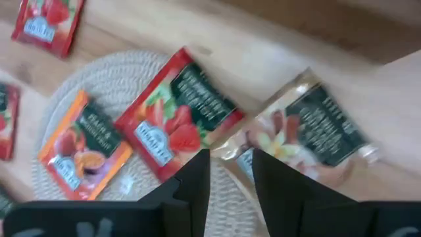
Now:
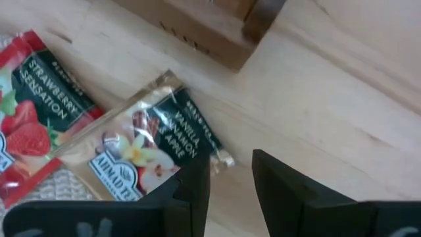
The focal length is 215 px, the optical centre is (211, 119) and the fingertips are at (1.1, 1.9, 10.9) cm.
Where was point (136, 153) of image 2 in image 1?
[277, 149]
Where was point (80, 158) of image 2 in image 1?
[229, 154]
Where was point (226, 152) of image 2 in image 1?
[371, 148]
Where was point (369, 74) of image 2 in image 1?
out of view
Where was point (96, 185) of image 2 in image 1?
[244, 181]
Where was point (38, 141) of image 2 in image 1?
[191, 139]
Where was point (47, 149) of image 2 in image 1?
[197, 147]
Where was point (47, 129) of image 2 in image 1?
[197, 129]
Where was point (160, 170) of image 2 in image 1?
[303, 167]
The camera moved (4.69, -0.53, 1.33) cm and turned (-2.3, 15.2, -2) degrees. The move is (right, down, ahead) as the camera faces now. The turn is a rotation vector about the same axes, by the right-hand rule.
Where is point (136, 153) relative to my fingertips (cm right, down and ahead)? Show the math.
Same point in image 1: (277, 149)
Lens distortion: small
Corrected for the turn = (277, 149) rotated by (2.3, -15.2, 2) degrees = (217, 140)
Parallax in x = 217 − 136 = 81 px
Pixels from centre = 217 − 211 = 6 px
Depth = (focal length × move right − pixels from centre × move ahead) / parallax = (215 × 4.69 − 6 × 1.33) / 81 = (1008.35 − 7.98) / 81 = 1000.37 / 81 = 12.4 cm
Right of the camera = (x − centre x) × depth / focal length = (136 − 211) × 12.4 / 215 = -4.3 cm
Down from the camera = (y − centre y) × depth / focal length = (153 − 119) × 12.4 / 215 = 2.0 cm
From the fingertips = (right, down, depth) − fingertips = (-4.3, 2.0, 12.4) − (1.1, 1.9, 10.9) = (-5.4, 0.1, 1.5) cm
Would closing now pinch that exact spot? no
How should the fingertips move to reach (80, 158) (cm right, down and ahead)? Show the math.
Same point in image 1: (229, 154)
Lens distortion: small
Corrected for the turn = (229, 154) rotated by (2.3, -15.2, 2) degrees = (170, 145)
Parallax in x = 170 − 80 = 90 px
Pixels from centre = 170 − 211 = -41 px
Depth = (focal length × move right − pixels from centre × move ahead) / parallax = (215 × 4.69 − (-41) × 1.33) / 90 = (1008.35 − (-54.53)) / 90 = 1062.88 / 90 = 11.8 cm
Right of the camera = (x − centre x) × depth / focal length = (80 − 211) × 11.8 / 215 = -7.2 cm
Down from the camera = (y − centre y) × depth / focal length = (158 − 119) × 11.8 / 215 = 2.1 cm
From the fingertips = (right, down, depth) − fingertips = (-7.2, 2.1, 11.8) − (1.1, 1.9, 10.9) = (-8.3, 0.2, 0.9) cm
Would closing now pinch that exact spot? no
